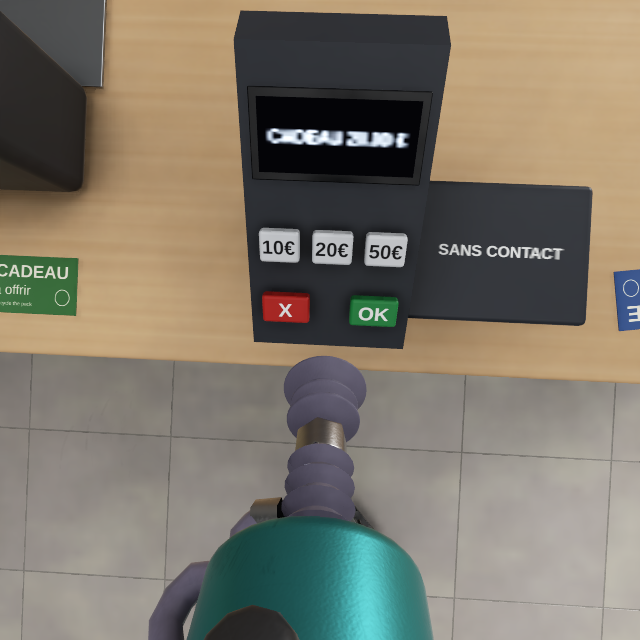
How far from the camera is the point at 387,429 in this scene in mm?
1255

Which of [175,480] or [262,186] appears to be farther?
[175,480]

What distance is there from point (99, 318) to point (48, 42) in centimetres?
25.9

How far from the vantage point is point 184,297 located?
380mm

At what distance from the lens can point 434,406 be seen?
125.0 cm

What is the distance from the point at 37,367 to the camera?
50.49 inches

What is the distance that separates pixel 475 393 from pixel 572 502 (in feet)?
1.451

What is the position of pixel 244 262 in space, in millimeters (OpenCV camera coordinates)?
(-70, -53, 378)

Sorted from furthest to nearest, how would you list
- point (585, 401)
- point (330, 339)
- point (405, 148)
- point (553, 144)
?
point (585, 401)
point (553, 144)
point (330, 339)
point (405, 148)

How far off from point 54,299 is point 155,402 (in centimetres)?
97.0

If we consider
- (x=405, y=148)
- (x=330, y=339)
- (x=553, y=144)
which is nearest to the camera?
(x=405, y=148)

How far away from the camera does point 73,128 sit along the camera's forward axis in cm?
35.5

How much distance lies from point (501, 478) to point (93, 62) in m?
1.364

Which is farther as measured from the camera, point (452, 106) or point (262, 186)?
point (452, 106)

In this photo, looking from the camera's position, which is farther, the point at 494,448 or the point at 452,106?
the point at 494,448

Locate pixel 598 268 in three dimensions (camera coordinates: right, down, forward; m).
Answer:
(0.252, -0.047, 0.370)

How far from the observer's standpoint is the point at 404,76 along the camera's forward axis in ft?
0.609

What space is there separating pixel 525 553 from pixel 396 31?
1482 mm

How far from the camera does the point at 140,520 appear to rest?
1.279 meters

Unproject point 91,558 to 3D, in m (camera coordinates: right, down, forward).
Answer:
(-0.718, 0.750, 1.284)

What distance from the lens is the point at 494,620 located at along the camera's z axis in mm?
1252

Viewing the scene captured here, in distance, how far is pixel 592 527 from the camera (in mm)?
1241

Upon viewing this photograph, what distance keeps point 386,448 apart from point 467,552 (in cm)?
40.3
